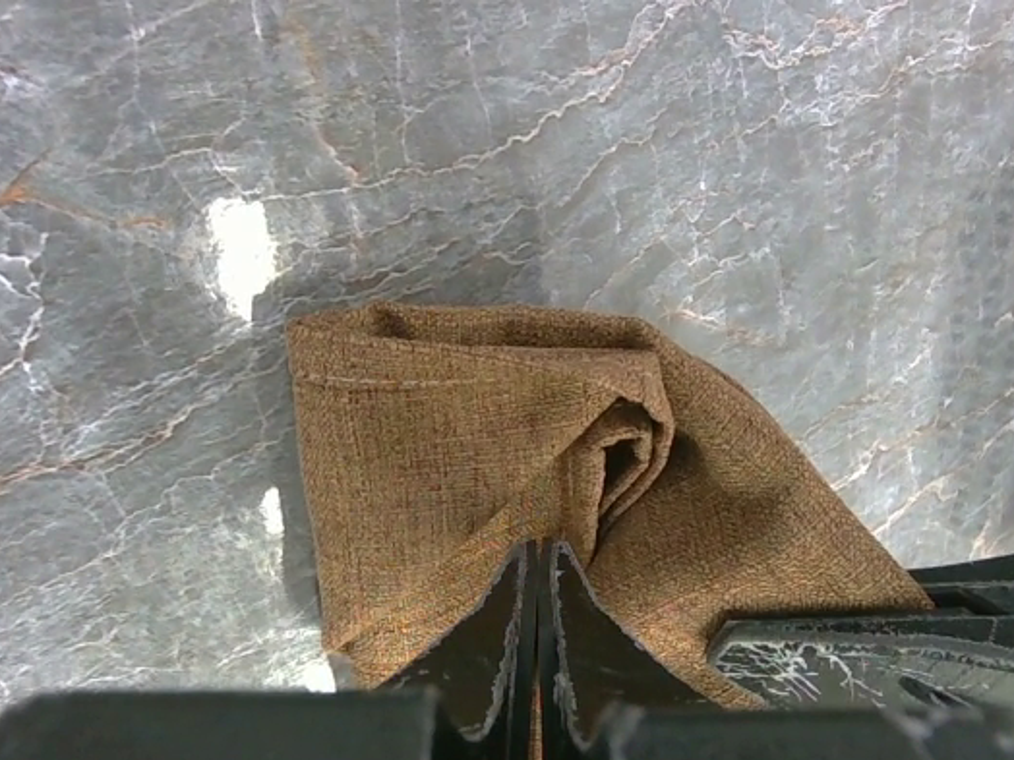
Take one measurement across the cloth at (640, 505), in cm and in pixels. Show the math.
Physical size ~ 10.4 cm
Opposite edges: (307, 488), (852, 517)
Size in the image = sqrt((852 - 307)**2 + (517 - 488)**2) = 546 px
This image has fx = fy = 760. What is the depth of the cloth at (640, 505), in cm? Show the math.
Distance = focal length * physical size / size in the image = 760 * 10.4 / 546 = 14.5 cm
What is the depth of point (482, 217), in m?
0.16
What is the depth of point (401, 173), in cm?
14.5
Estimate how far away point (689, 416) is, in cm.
14.9
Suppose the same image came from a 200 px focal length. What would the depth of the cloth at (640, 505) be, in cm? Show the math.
Distance = focal length * physical size / size in the image = 200 * 10.4 / 546 = 3.8 cm
